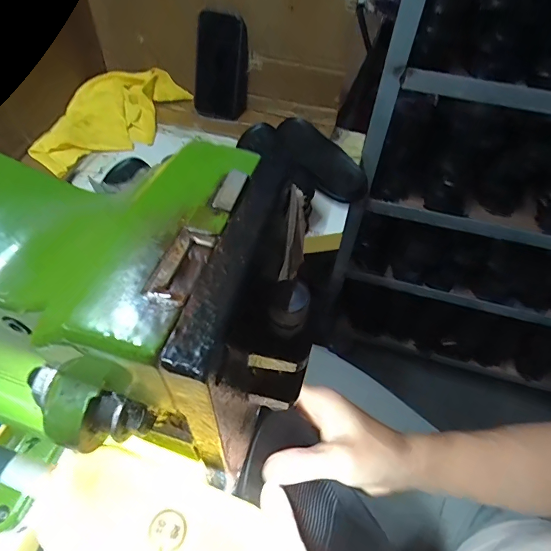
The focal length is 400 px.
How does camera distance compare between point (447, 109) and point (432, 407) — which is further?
point (432, 407)

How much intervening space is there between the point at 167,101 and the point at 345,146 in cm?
37.1

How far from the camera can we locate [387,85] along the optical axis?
64.8cm

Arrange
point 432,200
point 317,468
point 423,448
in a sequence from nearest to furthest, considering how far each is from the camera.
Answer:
point 317,468, point 423,448, point 432,200

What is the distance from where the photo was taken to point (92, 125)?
0.741 m

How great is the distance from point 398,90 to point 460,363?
0.802m

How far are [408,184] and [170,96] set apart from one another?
52.9 centimetres

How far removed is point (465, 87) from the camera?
0.598m

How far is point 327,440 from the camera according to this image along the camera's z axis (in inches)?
11.57

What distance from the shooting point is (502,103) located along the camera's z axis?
0.603 meters

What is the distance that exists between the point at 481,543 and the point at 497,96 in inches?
22.63

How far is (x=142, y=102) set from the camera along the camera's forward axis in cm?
78.9

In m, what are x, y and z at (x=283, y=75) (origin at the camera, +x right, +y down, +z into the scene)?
(0.015, -0.371, 0.751)

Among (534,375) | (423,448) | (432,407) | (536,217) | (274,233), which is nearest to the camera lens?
(423,448)

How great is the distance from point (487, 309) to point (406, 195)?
0.342 meters

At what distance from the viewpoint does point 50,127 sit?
0.720m

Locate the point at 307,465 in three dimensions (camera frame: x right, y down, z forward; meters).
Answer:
(0.021, 0.128, 0.273)

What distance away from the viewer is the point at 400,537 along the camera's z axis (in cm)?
44.1

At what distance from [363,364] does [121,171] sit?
3.187 ft

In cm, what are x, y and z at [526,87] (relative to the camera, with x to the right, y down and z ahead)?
(34.7, -26.0, 56.0)

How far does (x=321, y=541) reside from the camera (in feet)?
0.918

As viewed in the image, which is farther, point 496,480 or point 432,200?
point 432,200

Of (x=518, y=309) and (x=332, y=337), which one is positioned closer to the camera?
(x=518, y=309)
